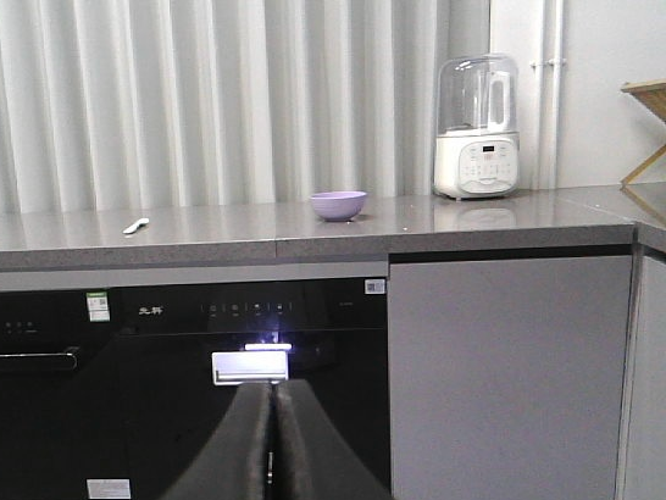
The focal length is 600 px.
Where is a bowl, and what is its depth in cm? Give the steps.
Position in the image: (337, 206)
Endpoints: (312, 206), (362, 206)
Span in pixels = 362 − 312 = 50 px
True span ≈ 11.6 cm
Depth = focal length × true span / span in pixels = 600 × 11.6 / 50 = 139.2 cm
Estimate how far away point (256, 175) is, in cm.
185.6
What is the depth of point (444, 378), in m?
1.243
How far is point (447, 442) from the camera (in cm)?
128.0
